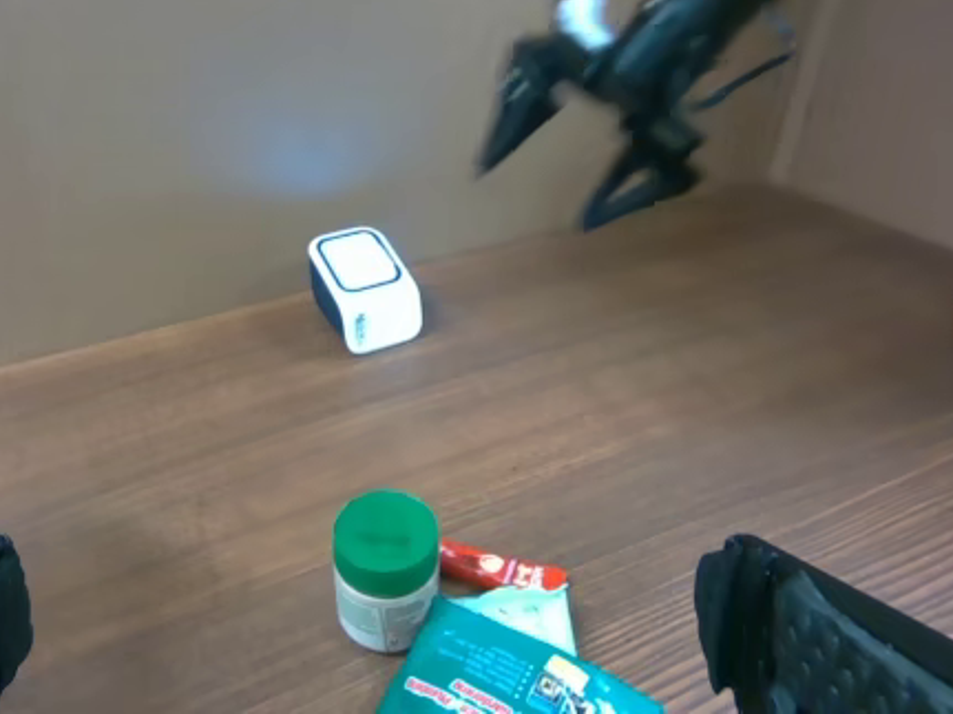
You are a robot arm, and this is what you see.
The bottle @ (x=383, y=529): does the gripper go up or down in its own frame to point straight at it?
Down
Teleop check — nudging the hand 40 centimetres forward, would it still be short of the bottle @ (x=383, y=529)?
No
